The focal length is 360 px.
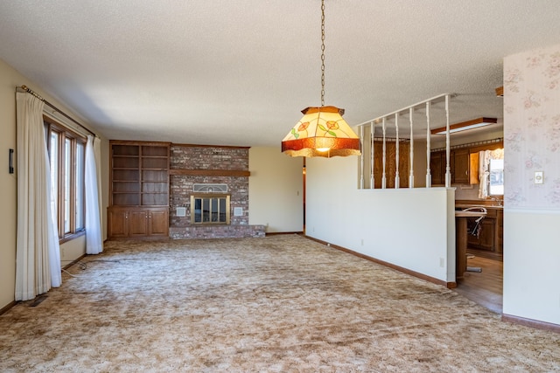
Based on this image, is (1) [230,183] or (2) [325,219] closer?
(2) [325,219]

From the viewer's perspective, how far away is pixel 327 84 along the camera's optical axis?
4.19m

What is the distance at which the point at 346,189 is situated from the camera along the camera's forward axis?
7223 millimetres

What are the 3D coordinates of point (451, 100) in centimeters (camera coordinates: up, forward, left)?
(118, 491, -235)

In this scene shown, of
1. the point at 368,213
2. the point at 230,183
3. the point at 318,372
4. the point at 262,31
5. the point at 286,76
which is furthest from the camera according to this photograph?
the point at 230,183

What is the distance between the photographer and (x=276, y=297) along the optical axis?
13.1 ft

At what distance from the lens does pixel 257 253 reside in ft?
22.6

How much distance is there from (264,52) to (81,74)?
6.78ft

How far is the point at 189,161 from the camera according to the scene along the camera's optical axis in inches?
376

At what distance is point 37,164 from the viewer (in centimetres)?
400

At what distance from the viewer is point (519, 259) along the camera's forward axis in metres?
3.29

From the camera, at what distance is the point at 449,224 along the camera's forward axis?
15.2 feet

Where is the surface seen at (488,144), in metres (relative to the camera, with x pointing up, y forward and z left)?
(0.86, 7.32, -4.25)

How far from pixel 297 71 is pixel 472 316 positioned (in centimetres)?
296

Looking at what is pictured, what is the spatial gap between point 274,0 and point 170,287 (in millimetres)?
3438

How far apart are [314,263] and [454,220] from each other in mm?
2272

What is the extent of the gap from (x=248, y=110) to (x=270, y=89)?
1199 mm

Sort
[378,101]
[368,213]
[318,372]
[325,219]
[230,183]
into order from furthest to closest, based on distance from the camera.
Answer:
[230,183] > [325,219] > [368,213] > [378,101] > [318,372]

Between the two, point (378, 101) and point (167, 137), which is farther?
point (167, 137)

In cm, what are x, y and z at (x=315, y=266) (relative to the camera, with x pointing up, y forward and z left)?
(-127, 565, -56)

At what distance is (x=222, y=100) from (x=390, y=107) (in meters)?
2.51

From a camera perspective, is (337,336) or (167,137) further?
(167,137)

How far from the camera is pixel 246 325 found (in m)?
3.14
